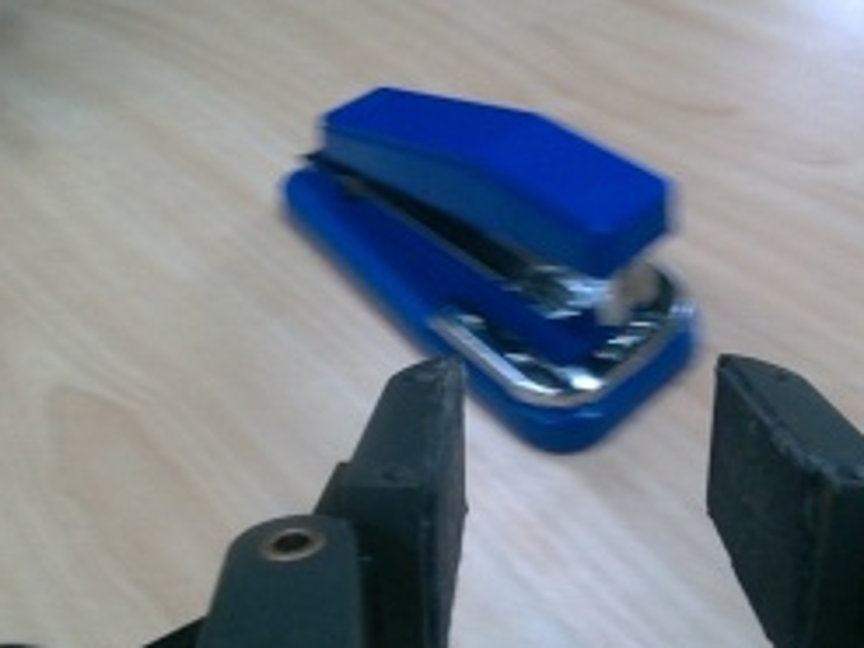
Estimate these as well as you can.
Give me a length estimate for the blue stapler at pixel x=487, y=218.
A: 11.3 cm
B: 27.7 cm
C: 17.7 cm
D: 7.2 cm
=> A
